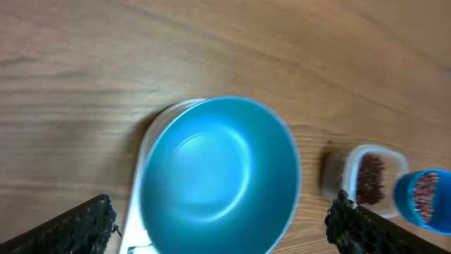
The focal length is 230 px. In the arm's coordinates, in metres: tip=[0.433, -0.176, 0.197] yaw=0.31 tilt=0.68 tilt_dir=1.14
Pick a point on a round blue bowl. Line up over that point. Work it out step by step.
Round blue bowl: pixel (439, 225)
Where the gripper would land: (155, 165)
Gap right in the picture ≈ 0.367 m
Gap up in the picture ≈ -0.093 m
Picture right, in the arm's axes = (cos(yaw), sin(yaw)) = (cos(0.31), sin(0.31)) = (0.952, 0.305)
Picture up, in the arm's axes = (-sin(yaw), cos(yaw)) = (-0.305, 0.952)
Move = gap right × picture right + gap up × picture up = 0.367 × (0.952, 0.305) + (-0.093) × (-0.305, 0.952) = (0.378, 0.023) m
Target = tip + move = (0.433, -0.176) + (0.378, 0.023) = (0.811, -0.153) m
Distance to move = √(0.378² + 0.023²) = 0.379 m
Already lined up (within 0.02 m)? 0.379 ≥ 0.02, so no
